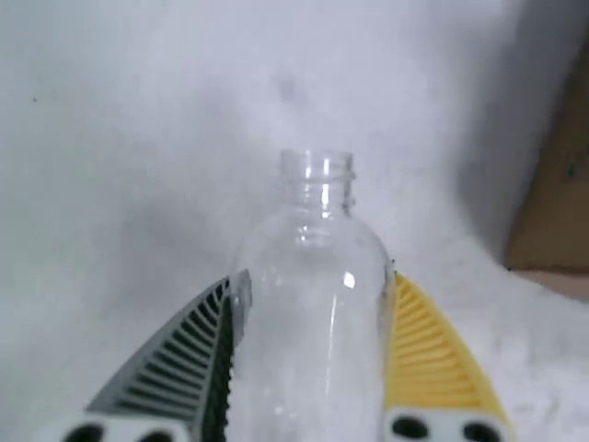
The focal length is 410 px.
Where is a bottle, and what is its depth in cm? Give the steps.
Position in the image: (328, 372)
Edges: (251, 295), (383, 300)
Apparent span = √((383 − 251)² + (300 − 295)²) = 132 px
True span ≈ 4.2 cm
Distance = focal length × true span ÷ apparent span = 410 × 4.2 ÷ 132 = 13.0 cm
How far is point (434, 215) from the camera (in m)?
0.160
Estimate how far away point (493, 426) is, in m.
0.087
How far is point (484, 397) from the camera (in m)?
0.099
